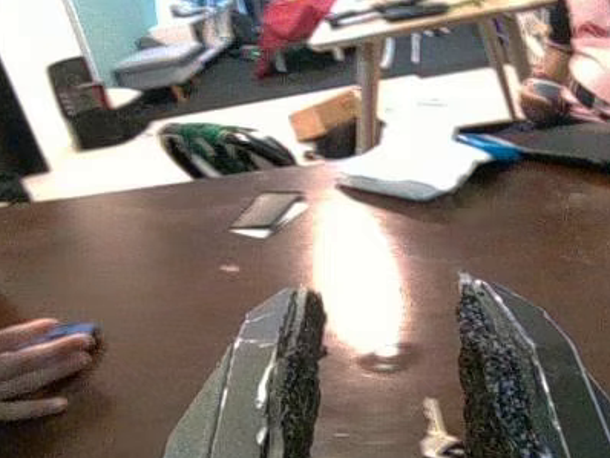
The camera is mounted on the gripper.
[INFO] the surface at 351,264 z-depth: 22.4 inches
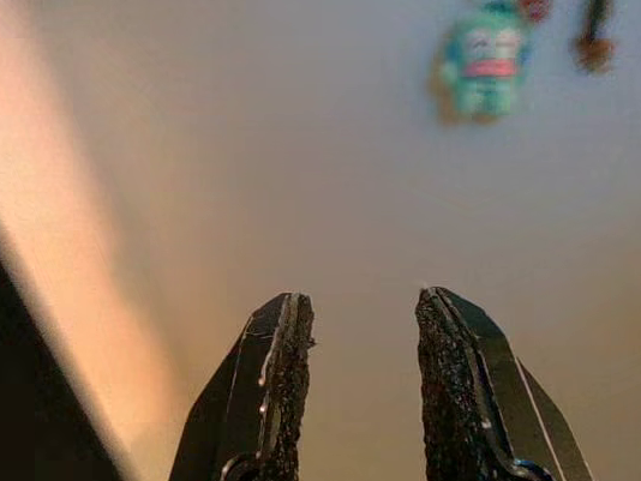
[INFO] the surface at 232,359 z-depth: 3.3 inches
